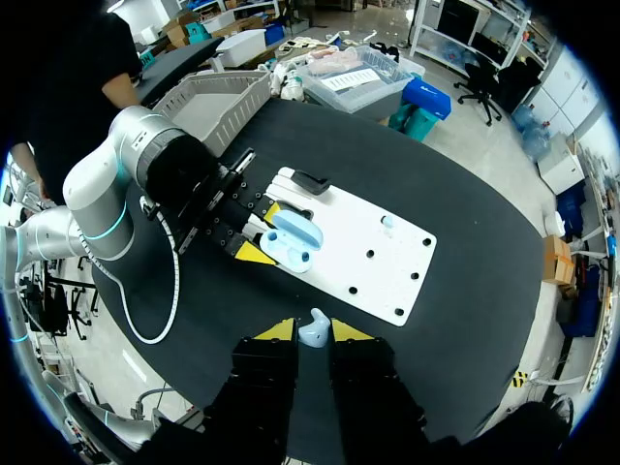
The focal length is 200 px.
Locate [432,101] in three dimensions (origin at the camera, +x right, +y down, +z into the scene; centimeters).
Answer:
(68.5, -82.4, 82.3)

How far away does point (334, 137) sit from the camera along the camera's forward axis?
1.205 ft

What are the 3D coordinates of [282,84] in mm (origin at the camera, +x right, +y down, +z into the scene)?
(-141, -701, 696)

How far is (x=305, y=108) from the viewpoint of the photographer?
394 millimetres

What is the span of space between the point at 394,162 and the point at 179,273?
460 mm

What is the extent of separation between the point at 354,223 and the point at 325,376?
248mm

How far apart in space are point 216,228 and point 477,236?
1.405ft

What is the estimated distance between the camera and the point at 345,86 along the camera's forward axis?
0.552 meters

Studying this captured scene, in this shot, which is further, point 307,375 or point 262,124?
point 262,124

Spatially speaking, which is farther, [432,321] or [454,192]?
[454,192]

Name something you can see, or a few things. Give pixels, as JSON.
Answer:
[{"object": "pale blue earbud", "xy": [312, 325]}]

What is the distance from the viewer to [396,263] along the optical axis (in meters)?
0.297

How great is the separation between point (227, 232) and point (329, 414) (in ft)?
1.075

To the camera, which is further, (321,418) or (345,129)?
(345,129)

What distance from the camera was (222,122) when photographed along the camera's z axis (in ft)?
1.050

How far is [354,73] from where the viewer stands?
0.558 metres

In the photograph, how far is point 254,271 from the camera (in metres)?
0.315

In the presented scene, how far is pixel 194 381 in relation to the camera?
10.85 inches
